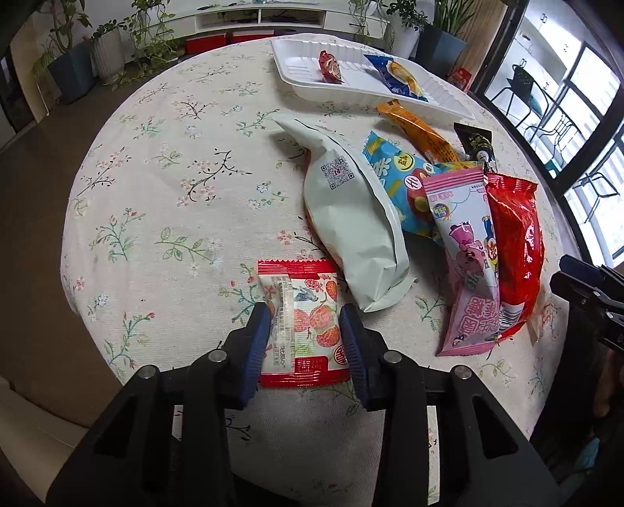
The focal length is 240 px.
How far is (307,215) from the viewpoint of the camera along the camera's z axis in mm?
176

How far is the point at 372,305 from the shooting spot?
12.5cm

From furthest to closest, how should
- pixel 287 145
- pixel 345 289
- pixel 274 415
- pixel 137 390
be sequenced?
pixel 287 145
pixel 345 289
pixel 274 415
pixel 137 390

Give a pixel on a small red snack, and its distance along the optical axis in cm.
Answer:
[330,65], 26.4 cm

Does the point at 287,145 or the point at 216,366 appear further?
the point at 287,145

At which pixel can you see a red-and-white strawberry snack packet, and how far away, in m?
[300, 324], 0.119 m

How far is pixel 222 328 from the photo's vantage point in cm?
13.2

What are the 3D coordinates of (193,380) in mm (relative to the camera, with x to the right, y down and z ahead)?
(-36, 42, 64)

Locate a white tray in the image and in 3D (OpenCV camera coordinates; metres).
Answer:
(300,70), at (-0.005, -0.278, 0.297)

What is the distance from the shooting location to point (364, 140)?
0.747 feet

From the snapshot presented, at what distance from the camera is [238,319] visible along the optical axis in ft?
0.445

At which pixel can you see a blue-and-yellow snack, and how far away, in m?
[398,76], 0.291 m

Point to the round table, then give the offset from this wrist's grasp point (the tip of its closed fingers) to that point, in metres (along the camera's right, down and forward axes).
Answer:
(176, 187), offset (-0.105, -0.086, 0.042)

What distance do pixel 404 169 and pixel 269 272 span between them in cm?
11.9

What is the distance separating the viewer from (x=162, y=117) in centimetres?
21.6

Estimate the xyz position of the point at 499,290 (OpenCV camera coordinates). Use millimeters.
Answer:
(143, 30, 131)

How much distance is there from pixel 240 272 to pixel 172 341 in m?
0.062

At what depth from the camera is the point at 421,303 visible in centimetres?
15.4

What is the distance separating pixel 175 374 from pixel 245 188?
144mm

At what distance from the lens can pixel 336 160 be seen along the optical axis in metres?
0.149

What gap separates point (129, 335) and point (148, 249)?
0.203ft

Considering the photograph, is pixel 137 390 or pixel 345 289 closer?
pixel 137 390
